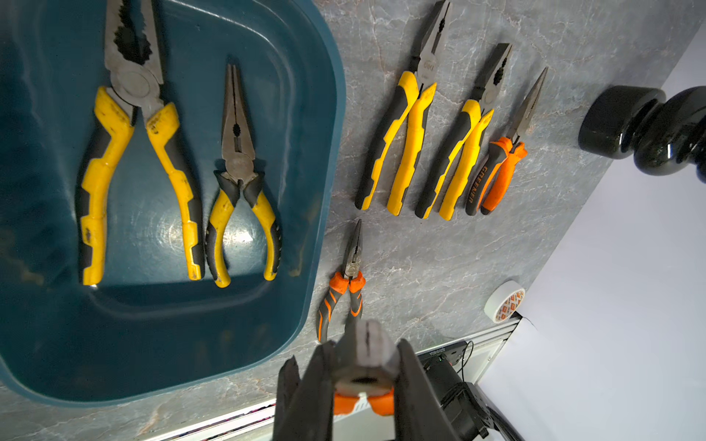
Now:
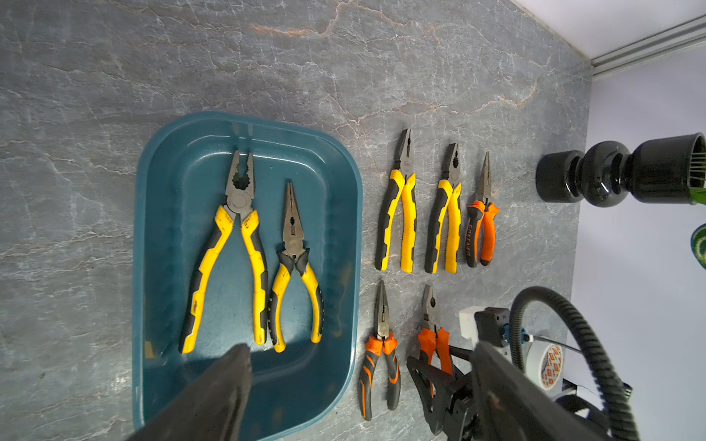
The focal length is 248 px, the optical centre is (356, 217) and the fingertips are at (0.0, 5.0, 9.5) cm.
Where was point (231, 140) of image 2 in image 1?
out of view
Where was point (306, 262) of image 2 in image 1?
[259, 190]
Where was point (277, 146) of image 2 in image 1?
out of view
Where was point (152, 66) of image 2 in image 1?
out of view
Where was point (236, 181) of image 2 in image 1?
[126, 45]
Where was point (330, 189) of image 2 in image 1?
[301, 86]
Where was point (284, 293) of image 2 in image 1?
[225, 226]
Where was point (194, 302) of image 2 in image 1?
[86, 229]
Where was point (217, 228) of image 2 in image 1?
[102, 128]
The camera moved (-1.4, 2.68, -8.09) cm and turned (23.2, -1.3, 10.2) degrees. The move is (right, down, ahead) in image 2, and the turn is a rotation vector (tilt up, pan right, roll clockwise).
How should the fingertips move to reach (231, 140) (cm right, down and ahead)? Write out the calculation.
In image 1: out of view, so can't triangulate
Estimated depth ≈ 22.8 cm
Right of the camera ≈ -11.4 cm
Down from the camera ≈ -6.6 cm
Offset = (right, down, depth) − fingertips = (-11.4, -6.6, 22.8) − (0.0, 5.0, 9.5) = (-11.4, -11.6, 13.3) cm
Would the fingertips close on that exact spot? no
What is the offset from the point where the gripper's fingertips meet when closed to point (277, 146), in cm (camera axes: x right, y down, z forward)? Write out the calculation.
In image 1: out of view, so can't triangulate
Estimated depth ≈ 24.4 cm
Right of the camera ≈ -7.8 cm
Down from the camera ≈ -6.6 cm
Offset = (right, down, depth) − fingertips = (-7.8, -6.6, 24.4) − (0.0, 5.0, 9.5) = (-7.8, -11.6, 14.9) cm
Would the fingertips close on that exact spot? no
